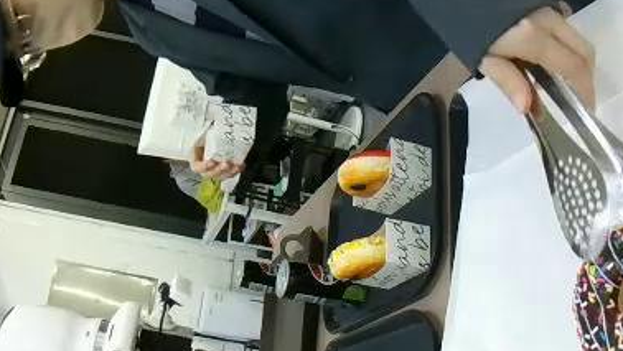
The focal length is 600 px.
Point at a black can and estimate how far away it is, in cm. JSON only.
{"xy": [309, 284], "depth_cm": 77.2}
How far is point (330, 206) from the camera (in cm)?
100.9
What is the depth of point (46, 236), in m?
3.69
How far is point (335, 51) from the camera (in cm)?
74.5
